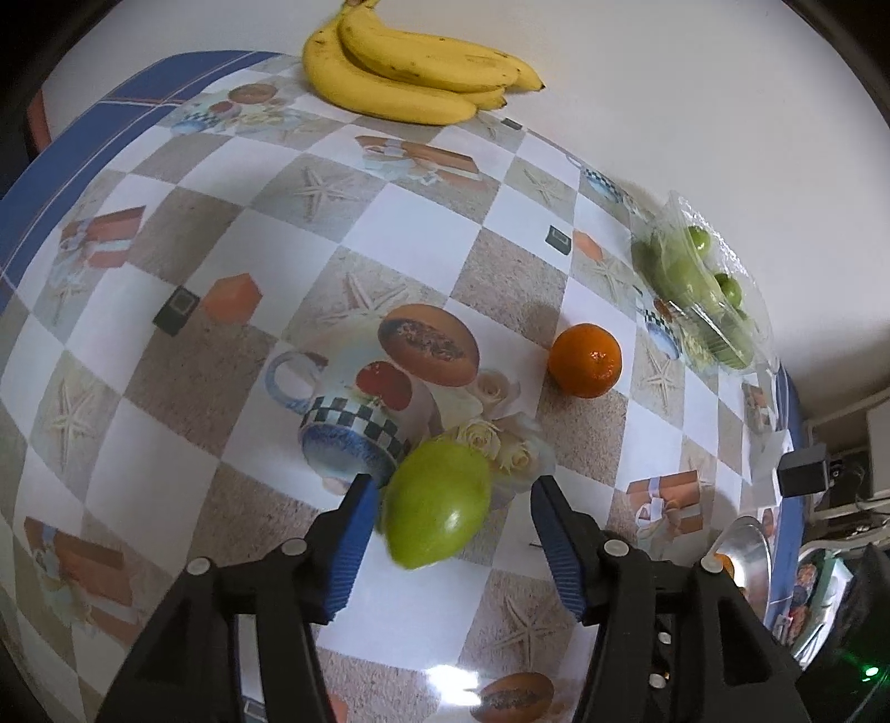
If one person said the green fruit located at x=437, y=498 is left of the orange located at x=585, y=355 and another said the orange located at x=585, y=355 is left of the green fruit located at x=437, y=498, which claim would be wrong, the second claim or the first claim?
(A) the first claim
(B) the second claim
B
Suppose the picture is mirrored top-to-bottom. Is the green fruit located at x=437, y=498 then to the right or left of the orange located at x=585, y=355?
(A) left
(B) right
A
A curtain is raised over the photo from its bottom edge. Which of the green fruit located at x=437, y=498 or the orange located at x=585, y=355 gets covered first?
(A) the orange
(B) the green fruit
B
